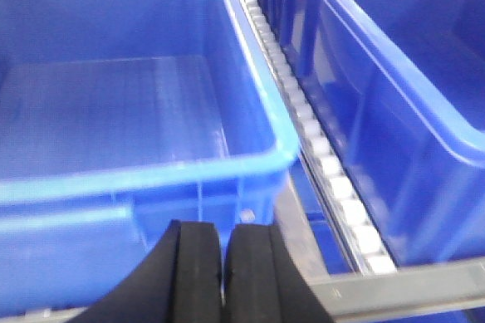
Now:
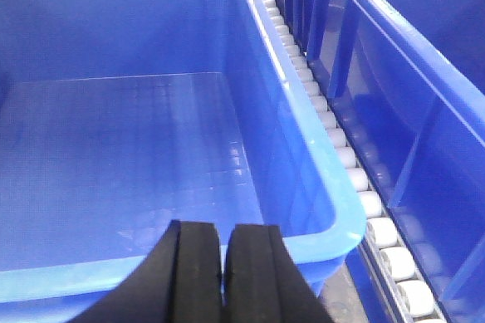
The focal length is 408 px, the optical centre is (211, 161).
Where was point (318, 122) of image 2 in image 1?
[271, 80]
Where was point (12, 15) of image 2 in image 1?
[11, 2]
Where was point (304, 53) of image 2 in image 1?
[278, 39]
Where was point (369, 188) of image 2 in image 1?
[330, 153]
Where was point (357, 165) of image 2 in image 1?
[321, 134]
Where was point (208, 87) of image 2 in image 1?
[190, 69]
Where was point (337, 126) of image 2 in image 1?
[305, 101]
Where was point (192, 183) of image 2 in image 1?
[174, 149]
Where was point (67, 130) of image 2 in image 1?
[62, 106]
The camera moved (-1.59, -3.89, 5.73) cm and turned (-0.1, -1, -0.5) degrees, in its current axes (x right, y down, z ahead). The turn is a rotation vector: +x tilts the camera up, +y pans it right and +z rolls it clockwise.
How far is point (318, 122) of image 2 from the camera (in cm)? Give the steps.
In image 1: (271, 80)
Lens distortion: small
Without the rotation = (271, 80) rotated by (0.1, 1, 0.5) degrees = (279, 80)
Parallax in y = 80 - 122 = -42 px
Pixels from centre = 80 - 161 = -81 px
Depth = (focal length * move down - pixels from centre * move ahead) / parallax = (408 * (-3.89) - (-81) * 5.73) / (-42) = (-1587.12 - (-464.13)) / (-42) = -1122.99 / (-42) = 26.7 cm
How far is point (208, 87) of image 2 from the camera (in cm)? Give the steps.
In image 1: (190, 69)
Lens distortion: small
Without the rotation = (190, 69) rotated by (0.1, 1, 0.5) degrees = (198, 68)
Parallax in y = 68 - 87 = -19 px
Pixels from centre = 68 - 161 = -93 px
Depth = (focal length * move down - pixels from centre * move ahead) / parallax = (408 * (-3.89) - (-93) * 5.73) / (-19) = (-1587.12 - (-532.89)) / (-19) = -1054.23 / (-19) = 55.5 cm
